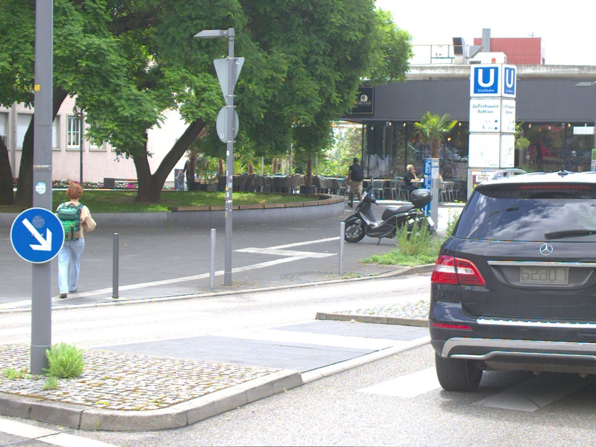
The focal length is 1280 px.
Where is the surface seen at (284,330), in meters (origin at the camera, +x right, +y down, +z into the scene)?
(-0.16, 1.22, 14.58)

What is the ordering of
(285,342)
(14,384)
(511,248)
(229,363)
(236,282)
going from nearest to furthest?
1. (511,248)
2. (14,384)
3. (229,363)
4. (285,342)
5. (236,282)

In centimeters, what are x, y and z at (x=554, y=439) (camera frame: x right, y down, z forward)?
(166, 139, 830)

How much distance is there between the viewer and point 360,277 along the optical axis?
2228 cm

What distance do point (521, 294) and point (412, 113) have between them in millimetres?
37939

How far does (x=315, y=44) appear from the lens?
30.3 meters

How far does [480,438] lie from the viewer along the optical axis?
834 cm

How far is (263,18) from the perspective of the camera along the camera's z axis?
111ft

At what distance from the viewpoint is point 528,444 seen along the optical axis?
8.17 m

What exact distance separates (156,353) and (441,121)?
34096 millimetres

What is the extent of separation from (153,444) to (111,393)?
53.6 inches

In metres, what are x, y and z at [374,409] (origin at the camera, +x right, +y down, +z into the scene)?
(0.57, 1.37, 9.45)

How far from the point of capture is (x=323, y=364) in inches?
457

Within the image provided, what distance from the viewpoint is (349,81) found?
103 ft

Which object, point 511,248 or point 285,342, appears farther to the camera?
point 285,342

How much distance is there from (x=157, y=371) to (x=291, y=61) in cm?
1948

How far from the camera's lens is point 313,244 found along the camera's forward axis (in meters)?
28.0

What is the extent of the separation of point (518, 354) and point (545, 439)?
2.29 feet

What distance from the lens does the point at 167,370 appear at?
10373mm

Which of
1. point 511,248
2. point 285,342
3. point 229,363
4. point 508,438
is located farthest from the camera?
point 285,342

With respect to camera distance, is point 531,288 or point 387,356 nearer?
point 531,288

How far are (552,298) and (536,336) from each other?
0.28 metres
